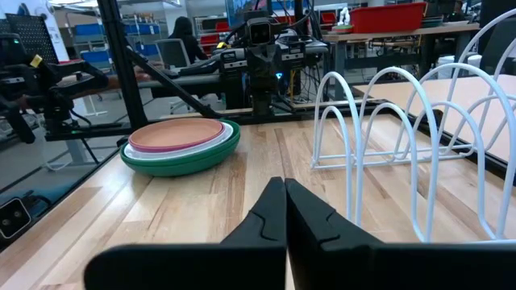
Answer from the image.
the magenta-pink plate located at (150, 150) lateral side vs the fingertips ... left
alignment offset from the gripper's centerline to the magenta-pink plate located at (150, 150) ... left: 8.6 inches / down: 4.7 inches
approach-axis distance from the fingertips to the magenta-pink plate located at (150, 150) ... 13.9 inches
